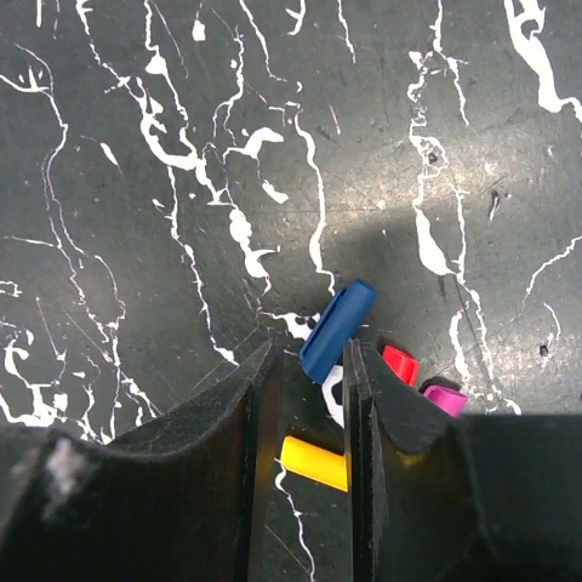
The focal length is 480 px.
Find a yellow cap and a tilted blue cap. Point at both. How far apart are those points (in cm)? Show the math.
Yellow cap: at (313, 462), depth ≈ 18.9 cm
Tilted blue cap: at (338, 329), depth ≈ 18.2 cm
Difference across the image ≈ 5.4 cm
Depth difference = 18.9 − 18.2 = 0.7 cm
Distance = √(difference across the image² + depth difference²) = √(5.4² + 0.7²) = 5.4 cm
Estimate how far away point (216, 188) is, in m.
0.188
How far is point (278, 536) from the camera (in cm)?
20.4
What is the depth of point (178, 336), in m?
0.196
